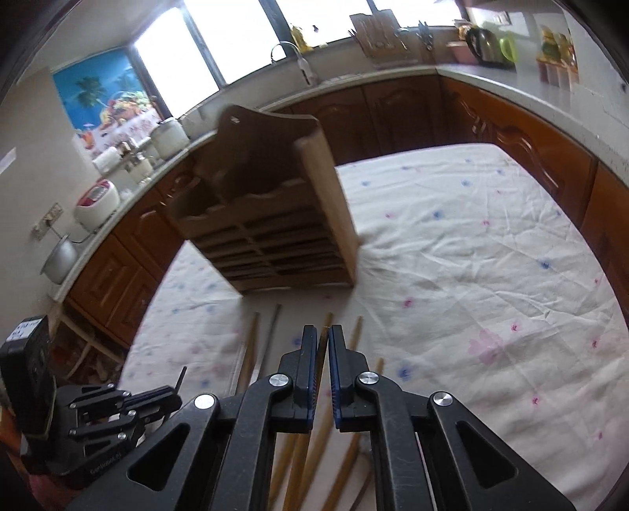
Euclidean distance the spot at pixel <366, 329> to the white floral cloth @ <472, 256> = 12.3 cm.
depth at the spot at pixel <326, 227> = 18.0 cm.
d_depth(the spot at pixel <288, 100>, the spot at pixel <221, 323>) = 68.0 cm.
